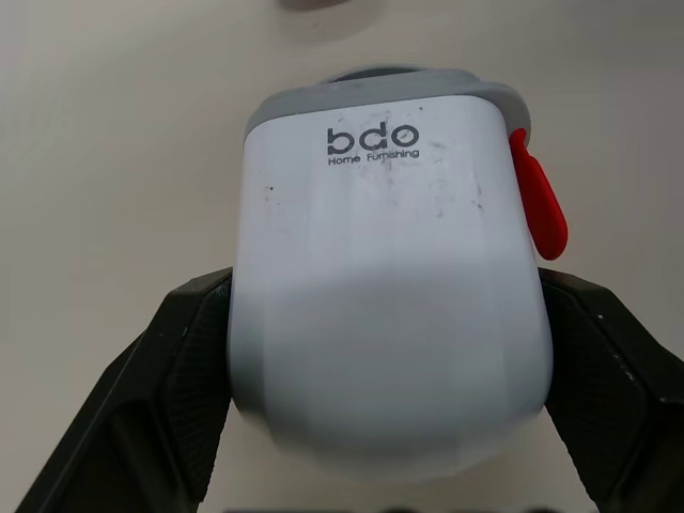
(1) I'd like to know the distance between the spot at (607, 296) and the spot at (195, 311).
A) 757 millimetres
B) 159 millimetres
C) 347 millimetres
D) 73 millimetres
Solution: D)
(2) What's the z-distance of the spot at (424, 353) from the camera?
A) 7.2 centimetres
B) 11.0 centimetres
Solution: A)
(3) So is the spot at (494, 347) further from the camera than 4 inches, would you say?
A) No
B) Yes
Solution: A)
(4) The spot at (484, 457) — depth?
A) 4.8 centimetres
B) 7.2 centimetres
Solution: B)
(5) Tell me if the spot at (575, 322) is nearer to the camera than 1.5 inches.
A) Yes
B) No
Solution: B)
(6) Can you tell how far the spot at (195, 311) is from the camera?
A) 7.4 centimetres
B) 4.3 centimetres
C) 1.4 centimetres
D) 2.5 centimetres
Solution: A)
